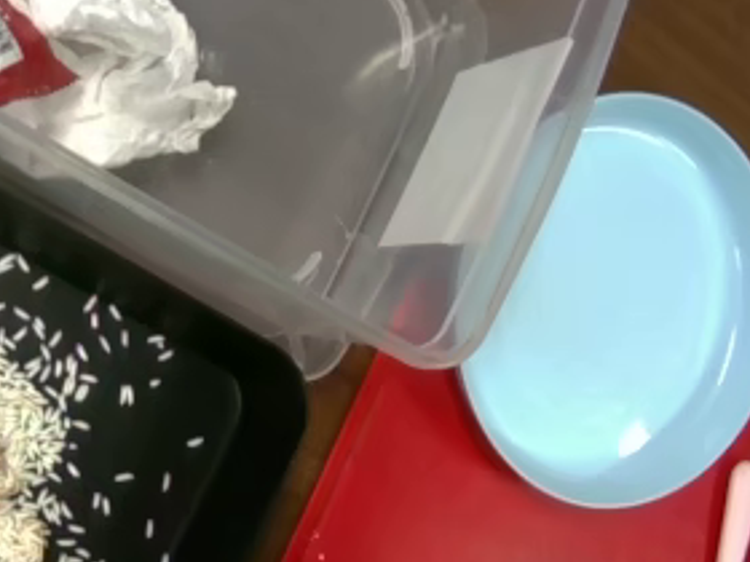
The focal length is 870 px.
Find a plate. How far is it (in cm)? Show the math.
Position in the image: (620, 365)
Edge pixels: (554, 493), (733, 139)
Size in pixels = sqrt((733 - 554)**2 + (493 - 139)**2) = 397 px
Physical size ~ 18.9 cm
Depth = focal length * physical size / size in pixels = 870 * 18.9 / 397 = 41.4 cm
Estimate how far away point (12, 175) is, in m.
0.28
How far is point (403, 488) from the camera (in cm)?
37.4
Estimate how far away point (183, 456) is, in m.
0.34
